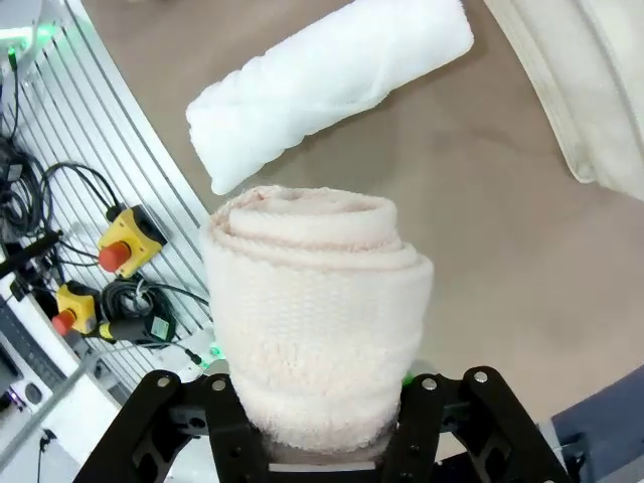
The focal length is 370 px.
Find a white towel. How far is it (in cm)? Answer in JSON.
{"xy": [318, 287], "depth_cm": 8.1}
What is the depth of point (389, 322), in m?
0.089
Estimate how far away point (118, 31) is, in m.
0.283
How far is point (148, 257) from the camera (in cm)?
49.8
